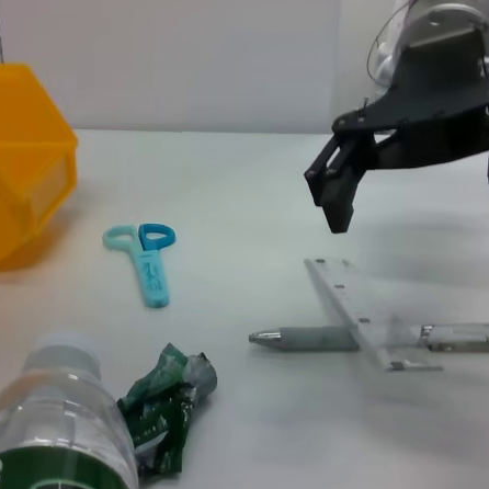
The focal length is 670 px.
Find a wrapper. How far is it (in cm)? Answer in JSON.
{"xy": [166, 405], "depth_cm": 27.8}
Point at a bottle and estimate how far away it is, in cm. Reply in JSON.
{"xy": [50, 443], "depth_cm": 20.6}
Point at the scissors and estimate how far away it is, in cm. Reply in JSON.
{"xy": [146, 262], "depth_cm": 44.5}
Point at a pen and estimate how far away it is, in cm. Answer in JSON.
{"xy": [319, 339], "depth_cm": 35.0}
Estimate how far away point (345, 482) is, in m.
0.266
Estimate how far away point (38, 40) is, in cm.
82.8
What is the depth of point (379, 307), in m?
0.372
